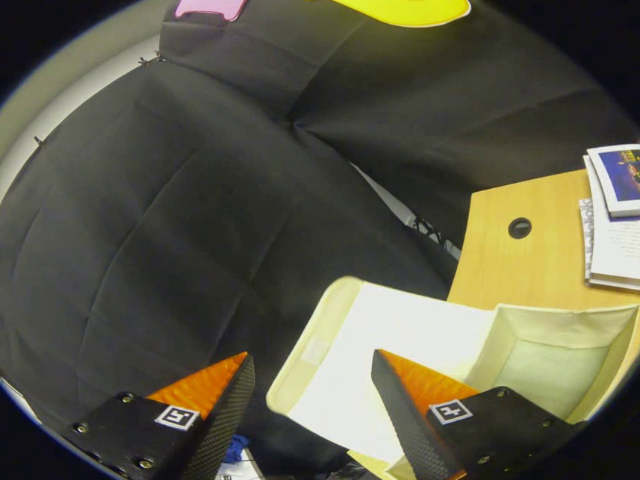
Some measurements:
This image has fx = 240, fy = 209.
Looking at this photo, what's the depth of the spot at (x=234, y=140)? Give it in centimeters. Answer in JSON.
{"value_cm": 65.6}
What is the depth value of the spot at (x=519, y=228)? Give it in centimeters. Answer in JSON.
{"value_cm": 41.1}
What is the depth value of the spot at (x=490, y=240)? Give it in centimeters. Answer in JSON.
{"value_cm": 47.4}
